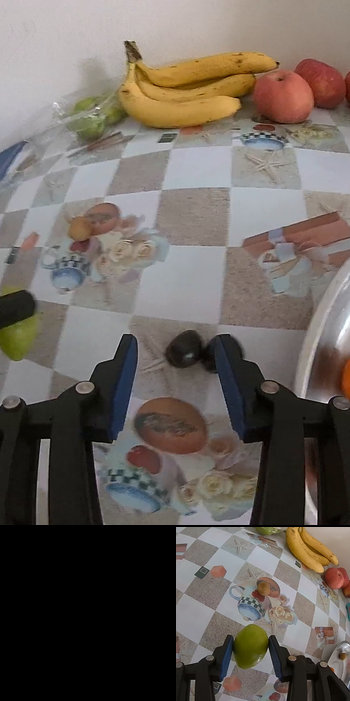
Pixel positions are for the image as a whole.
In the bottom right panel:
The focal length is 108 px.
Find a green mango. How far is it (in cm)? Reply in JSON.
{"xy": [250, 646], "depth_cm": 10.2}
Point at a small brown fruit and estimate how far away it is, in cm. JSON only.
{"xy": [263, 588], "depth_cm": 18.4}
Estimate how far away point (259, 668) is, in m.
0.16
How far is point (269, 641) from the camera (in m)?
0.11
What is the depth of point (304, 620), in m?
0.21
